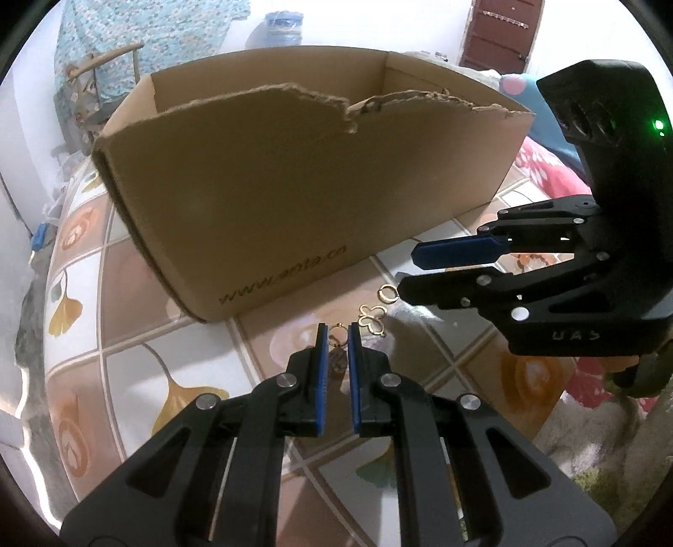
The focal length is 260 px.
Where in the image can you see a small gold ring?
(337,329)

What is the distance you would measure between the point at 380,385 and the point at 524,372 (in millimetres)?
125

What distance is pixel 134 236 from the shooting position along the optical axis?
0.222ft

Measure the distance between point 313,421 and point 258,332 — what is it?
7.6cm

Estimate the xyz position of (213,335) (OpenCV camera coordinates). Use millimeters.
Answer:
(-69, 38, 127)

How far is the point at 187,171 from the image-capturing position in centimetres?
6.3

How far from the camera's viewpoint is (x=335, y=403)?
0.376ft

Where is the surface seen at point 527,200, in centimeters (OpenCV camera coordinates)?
(23.6, -8.4, 25.1)

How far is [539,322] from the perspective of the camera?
2.70 inches

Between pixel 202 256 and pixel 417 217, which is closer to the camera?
pixel 202 256

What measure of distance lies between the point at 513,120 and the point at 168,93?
0.305 metres

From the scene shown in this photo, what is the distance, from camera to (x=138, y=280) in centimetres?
13.9

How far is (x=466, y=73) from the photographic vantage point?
565 millimetres

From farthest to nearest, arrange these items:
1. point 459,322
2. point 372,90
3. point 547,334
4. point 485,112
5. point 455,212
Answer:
point 372,90 > point 455,212 > point 459,322 > point 485,112 > point 547,334

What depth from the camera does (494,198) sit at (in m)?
0.247

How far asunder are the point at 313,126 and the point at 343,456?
13.7cm

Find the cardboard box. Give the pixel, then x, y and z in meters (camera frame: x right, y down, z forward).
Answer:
[295,189], at (-0.016, -0.029, 0.092)

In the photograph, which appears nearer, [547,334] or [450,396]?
[547,334]

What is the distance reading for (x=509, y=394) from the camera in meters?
0.119
